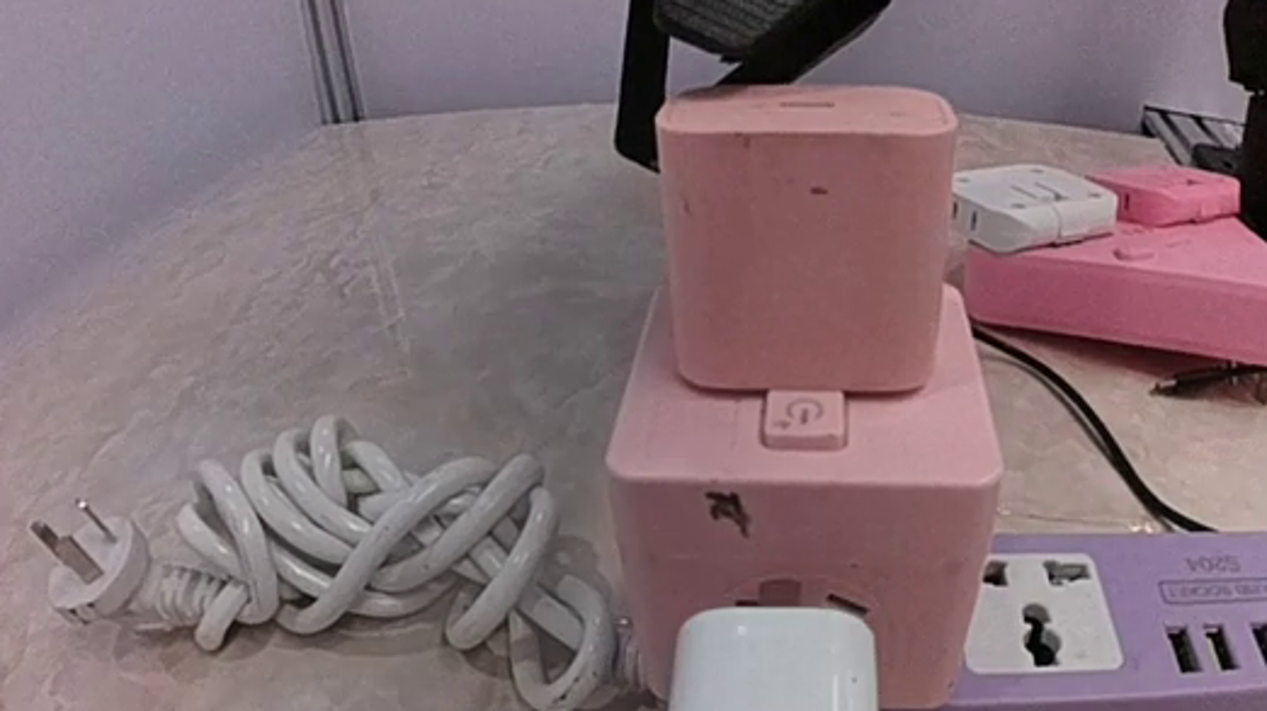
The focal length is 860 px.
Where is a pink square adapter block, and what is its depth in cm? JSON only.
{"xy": [804, 195], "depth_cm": 11.1}
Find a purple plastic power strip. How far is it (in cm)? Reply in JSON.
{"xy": [1236, 663], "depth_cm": 15.9}
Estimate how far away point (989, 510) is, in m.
0.120
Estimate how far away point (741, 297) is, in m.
0.122
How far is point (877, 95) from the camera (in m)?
0.114
